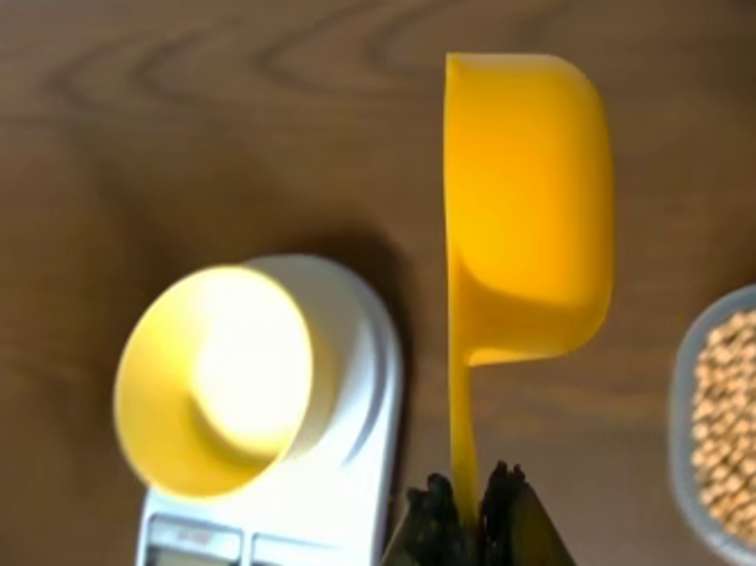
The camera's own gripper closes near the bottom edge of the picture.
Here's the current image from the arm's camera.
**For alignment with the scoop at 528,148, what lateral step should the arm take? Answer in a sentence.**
The left/right displacement of the scoop at 528,148 relative to the tool tip is 1.1 cm right.

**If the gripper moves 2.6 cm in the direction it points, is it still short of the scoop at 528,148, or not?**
yes

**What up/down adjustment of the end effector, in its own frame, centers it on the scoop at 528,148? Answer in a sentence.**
On the wrist cam picture, the scoop at 528,148 is away from where the fingers aim, vertically, by 4.4 cm up.

